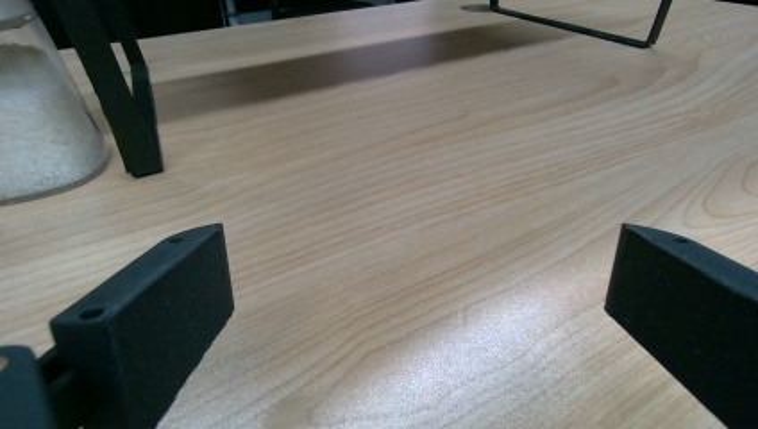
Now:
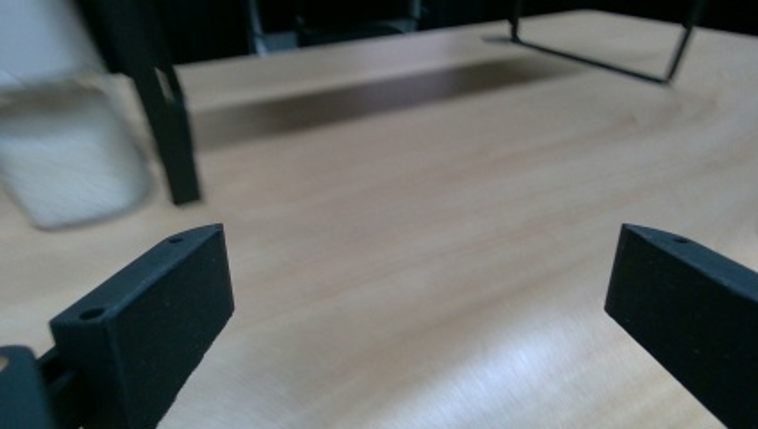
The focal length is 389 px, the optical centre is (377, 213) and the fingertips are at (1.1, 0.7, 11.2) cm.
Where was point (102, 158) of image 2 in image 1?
[50, 127]
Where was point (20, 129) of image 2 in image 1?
out of view
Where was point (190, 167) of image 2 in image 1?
[152, 138]
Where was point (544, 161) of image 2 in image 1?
[527, 125]
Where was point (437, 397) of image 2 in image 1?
[416, 363]
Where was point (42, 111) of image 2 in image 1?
out of view
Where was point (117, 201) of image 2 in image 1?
[68, 173]
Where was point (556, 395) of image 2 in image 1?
[543, 356]
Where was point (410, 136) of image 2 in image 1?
[389, 103]
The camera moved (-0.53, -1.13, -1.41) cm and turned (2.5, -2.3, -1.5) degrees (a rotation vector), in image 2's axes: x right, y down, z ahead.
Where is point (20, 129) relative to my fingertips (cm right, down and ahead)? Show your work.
In image 1: out of view, so can't triangulate
Depth by eye ~ 22.8 cm
Right of the camera ~ -21.2 cm
Down from the camera ~ -5.0 cm
Offset = (right, down, depth) - fingertips = (-21.2, -5.0, 22.8) - (1.1, 0.7, 11.2) = (-22.3, -5.7, 11.6) cm
Would closing now pinch that exact spot? no
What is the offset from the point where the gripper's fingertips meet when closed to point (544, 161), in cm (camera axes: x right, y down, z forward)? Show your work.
In image 1: (527, 125)
Lens distortion: small, but there's too little parallax to triangulate reliably
Depth by eye ~ 31.0 cm
Right of the camera = (x - centre x) * depth / focal length = (544 - 377) * 31.0 / 389 = 13.3 cm
Down from the camera = (y - centre y) * depth / focal length = (161 - 213) * 31.0 / 389 = -4.1 cm
Offset = (right, down, depth) - fingertips = (13.3, -4.1, 31.0) - (1.1, 0.7, 11.2) = (12.2, -4.8, 19.8) cm
Would closing now pinch that exact spot? no
